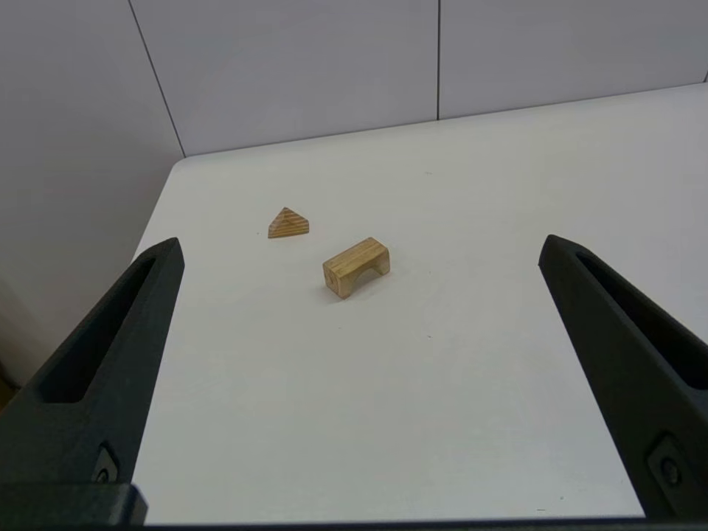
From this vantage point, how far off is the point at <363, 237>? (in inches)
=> Somewhere near 20.8 in.
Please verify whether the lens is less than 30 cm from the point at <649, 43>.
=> no
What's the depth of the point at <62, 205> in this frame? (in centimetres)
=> Depth: 77.3 cm.
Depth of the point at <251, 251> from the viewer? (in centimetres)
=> It's 52.7 cm away.
